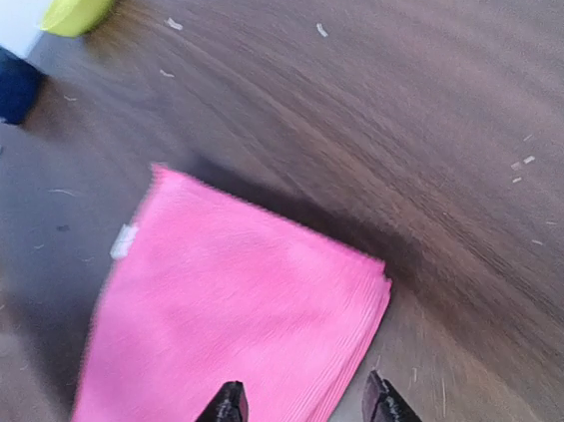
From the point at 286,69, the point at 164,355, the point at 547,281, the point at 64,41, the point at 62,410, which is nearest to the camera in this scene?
the point at 547,281

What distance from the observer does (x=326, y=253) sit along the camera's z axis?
0.152 meters

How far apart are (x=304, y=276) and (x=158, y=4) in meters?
0.296

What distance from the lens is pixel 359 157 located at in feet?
0.557

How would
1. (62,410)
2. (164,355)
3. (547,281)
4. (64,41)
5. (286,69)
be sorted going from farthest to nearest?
(64,41), (62,410), (286,69), (164,355), (547,281)

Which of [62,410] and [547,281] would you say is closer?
[547,281]

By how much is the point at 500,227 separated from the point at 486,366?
0.066 metres

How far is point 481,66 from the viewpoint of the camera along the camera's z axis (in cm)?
15.4

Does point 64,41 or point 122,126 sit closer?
point 122,126

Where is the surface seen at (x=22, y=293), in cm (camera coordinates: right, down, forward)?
(-26.7, 8.2, 27.0)

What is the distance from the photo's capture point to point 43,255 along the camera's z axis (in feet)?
0.858

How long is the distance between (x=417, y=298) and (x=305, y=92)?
129mm

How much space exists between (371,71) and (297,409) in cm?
18.4

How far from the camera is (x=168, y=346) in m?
0.177

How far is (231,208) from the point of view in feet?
0.581

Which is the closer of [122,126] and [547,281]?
[547,281]

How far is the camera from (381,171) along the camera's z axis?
164mm

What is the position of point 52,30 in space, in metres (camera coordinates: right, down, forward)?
(-0.266, -0.206, 0.289)

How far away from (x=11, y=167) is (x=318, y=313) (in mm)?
417

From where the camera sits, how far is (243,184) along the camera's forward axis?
0.193 meters

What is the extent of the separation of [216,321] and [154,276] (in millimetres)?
50

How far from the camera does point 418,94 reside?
6.48 inches

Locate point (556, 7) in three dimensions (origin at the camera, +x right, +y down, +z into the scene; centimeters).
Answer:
(17.5, -13.4, 13.9)
